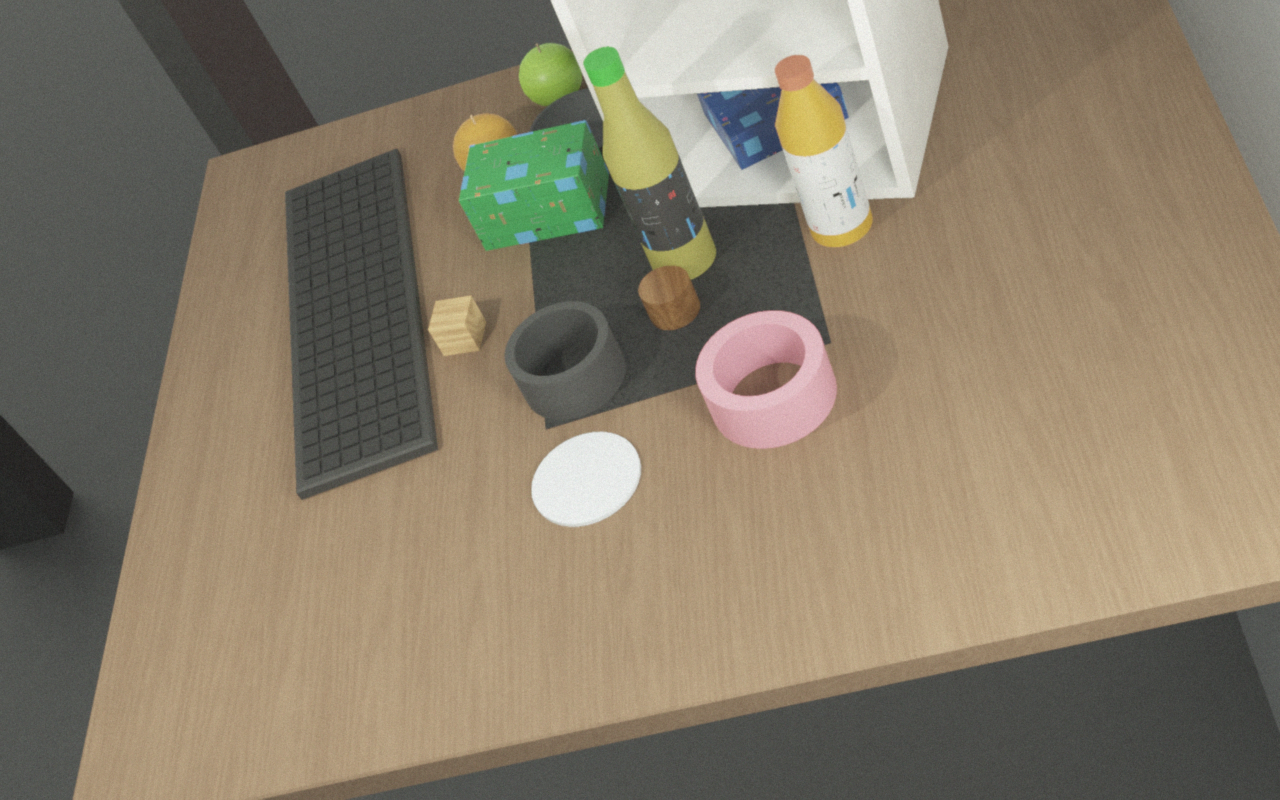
Query: From where the camera is, is point x=567, y=794 the more distant one compared to the box located at x=535, y=186? Answer yes or no.
Result: yes
Query: From where the camera is, is point x=1141, y=643 the more distant one compared to point x=840, y=353? Answer yes or no.
Result: yes
Query: From where the camera is, is point x=358, y=117 the more distant one compared to the cube located at x=457, y=325? Answer yes or no.
Result: yes
Query: Looking at this photo, what's the depth of the cylinder located at x=669, y=297? Use metres.
Result: 1.37 metres
